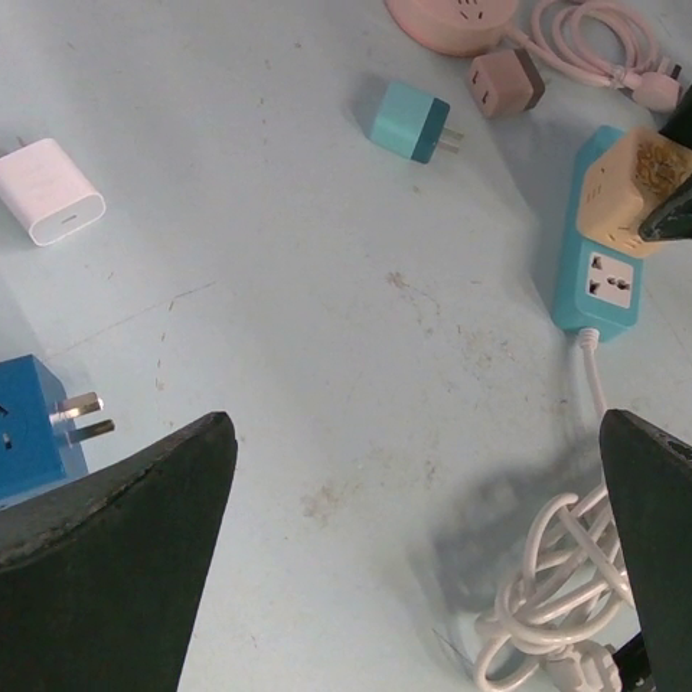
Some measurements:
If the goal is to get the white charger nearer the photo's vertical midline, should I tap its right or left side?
Left.
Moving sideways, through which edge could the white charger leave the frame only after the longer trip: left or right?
Right.
